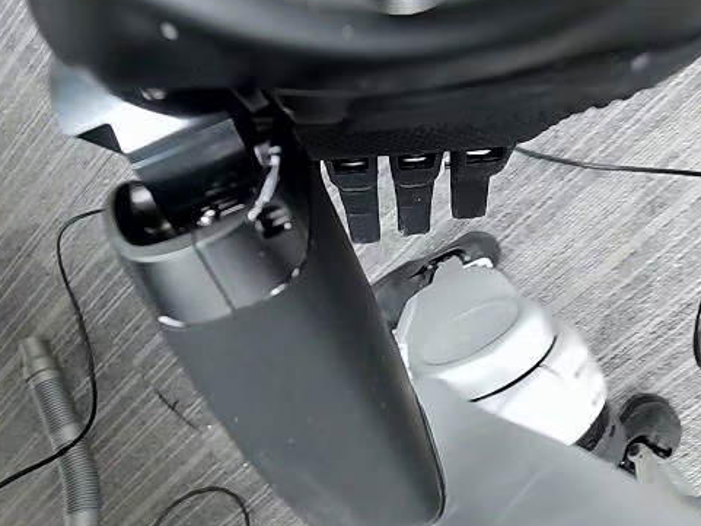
Next: the surface at (327, 462) or the surface at (22, 491), which is closer to the camera?
surface at (327, 462)

Next: the surface at (668, 110) or the surface at (177, 378), which is closer to the camera?
surface at (668, 110)

Next: the surface at (9, 217) or the surface at (573, 200), which is closer to the camera?
surface at (573, 200)

The surface at (29, 271) is how far from the camera (cm)? Just the number.
63.1

If you measured straight from the surface at (573, 200) to the surface at (668, 110) with a ruler, what would you get (cm)? Just the number.
13.4

